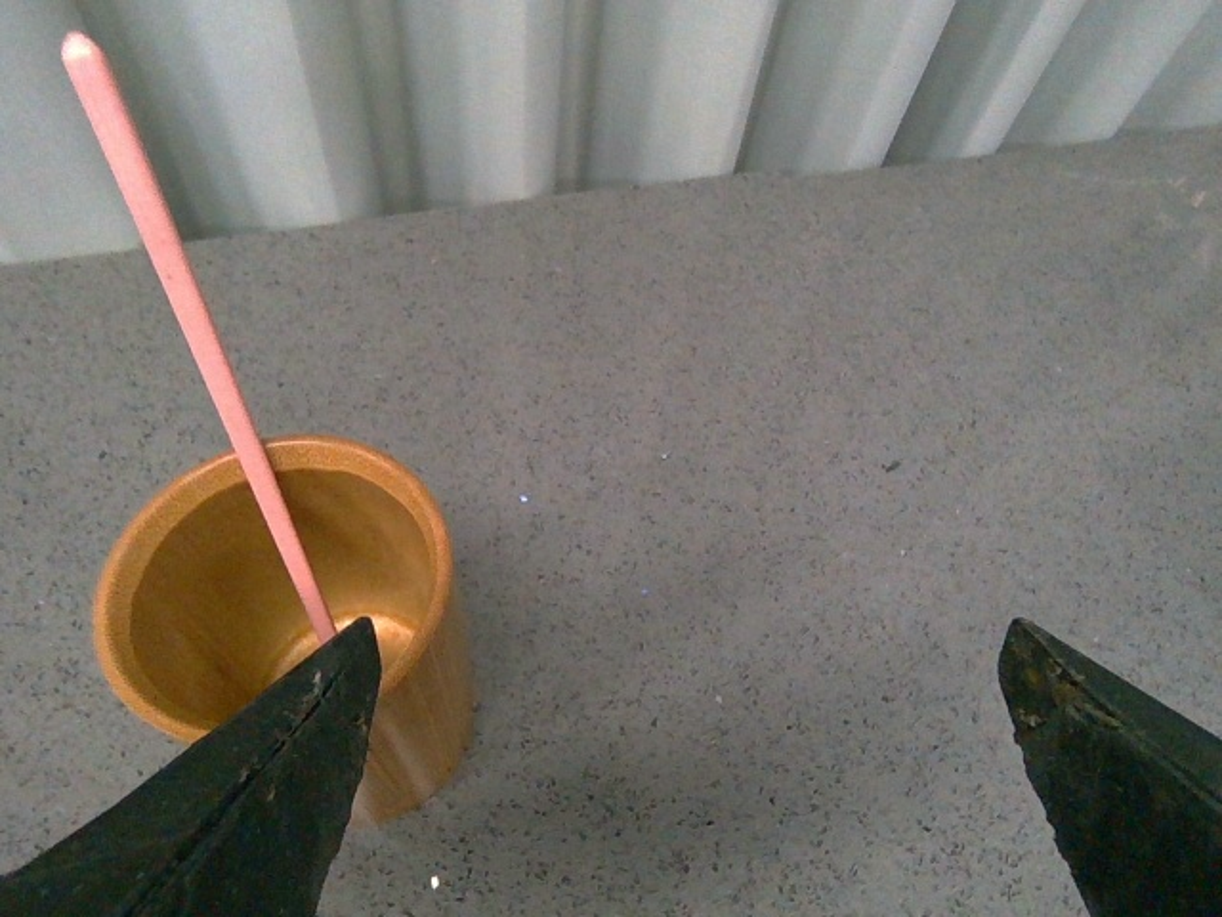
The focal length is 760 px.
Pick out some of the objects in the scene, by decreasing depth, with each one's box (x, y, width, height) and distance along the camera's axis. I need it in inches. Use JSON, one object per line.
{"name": "orange plastic cup", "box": [94, 436, 380, 387], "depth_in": 8.2}
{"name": "pink straw", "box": [61, 32, 275, 610], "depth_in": 5.9}

